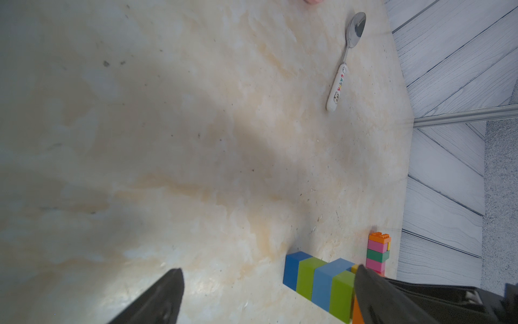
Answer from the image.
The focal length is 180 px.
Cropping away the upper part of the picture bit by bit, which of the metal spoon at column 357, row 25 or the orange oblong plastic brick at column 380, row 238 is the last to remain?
The orange oblong plastic brick
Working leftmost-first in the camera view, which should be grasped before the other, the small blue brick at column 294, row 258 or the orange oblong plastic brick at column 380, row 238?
The small blue brick
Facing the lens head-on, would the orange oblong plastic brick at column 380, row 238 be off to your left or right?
Left
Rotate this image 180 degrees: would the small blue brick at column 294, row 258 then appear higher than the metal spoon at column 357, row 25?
Yes
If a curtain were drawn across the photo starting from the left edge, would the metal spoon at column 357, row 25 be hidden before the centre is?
No
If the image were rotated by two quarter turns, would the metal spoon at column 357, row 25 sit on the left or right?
Left
